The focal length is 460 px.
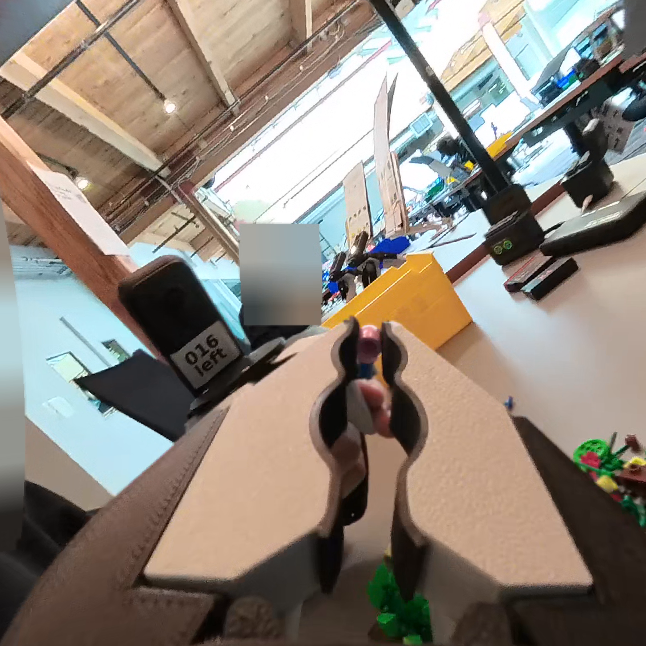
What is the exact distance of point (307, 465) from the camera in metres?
0.080

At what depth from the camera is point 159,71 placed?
16.569 ft

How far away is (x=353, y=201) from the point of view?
109.32 inches

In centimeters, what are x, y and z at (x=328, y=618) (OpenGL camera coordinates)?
(0.6, -18.9, -27.4)

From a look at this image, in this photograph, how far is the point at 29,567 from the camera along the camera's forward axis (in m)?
0.337

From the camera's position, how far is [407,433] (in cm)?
10.1

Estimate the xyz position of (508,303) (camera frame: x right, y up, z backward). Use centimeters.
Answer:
(22.8, 1.9, -53.3)

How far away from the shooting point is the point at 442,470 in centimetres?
7.7

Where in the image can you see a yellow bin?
[403,298]

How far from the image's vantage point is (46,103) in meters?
3.943

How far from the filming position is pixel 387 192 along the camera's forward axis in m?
1.526
